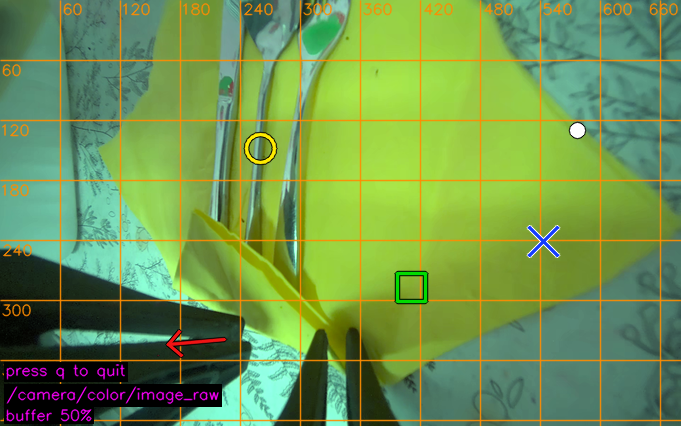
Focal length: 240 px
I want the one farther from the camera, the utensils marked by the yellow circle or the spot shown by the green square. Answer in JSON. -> {"result": "utensils marked by the yellow circle"}
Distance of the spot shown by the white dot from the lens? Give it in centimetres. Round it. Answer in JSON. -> {"result_cm": 6}
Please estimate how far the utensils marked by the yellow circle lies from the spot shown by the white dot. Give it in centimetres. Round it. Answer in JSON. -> {"result_cm": 11}
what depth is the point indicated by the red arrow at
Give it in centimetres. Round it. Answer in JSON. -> {"result_cm": 8}
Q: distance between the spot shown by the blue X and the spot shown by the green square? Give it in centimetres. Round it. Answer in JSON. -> {"result_cm": 4}
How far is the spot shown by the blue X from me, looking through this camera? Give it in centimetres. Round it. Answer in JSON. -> {"result_cm": 7}
